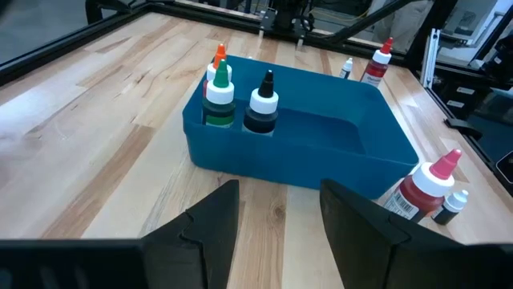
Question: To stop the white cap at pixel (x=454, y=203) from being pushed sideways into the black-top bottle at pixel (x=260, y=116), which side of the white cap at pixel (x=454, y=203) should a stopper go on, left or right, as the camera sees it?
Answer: left

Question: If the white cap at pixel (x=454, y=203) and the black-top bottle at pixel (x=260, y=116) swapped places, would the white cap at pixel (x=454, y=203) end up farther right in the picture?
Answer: no

